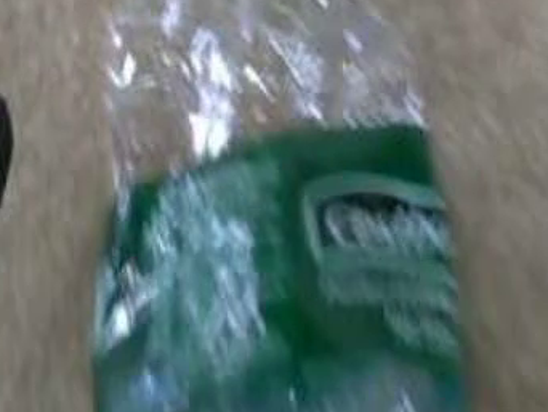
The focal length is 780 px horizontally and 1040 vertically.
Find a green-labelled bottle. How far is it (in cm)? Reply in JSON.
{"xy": [282, 246], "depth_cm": 18.6}
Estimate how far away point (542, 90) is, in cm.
21.8
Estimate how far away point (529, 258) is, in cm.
20.2
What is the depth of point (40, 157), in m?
0.236
